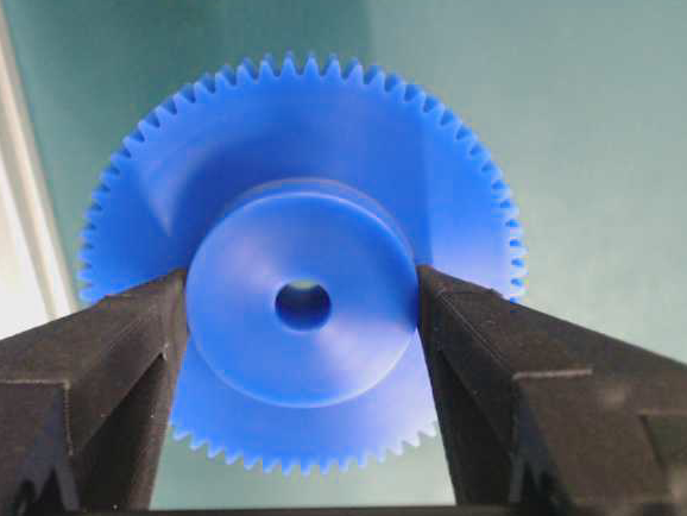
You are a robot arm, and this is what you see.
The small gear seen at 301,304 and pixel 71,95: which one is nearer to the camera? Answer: the small gear seen at 301,304
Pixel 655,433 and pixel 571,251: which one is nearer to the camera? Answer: pixel 655,433
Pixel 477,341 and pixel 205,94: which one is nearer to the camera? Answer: pixel 477,341
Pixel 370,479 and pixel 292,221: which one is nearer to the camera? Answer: pixel 292,221
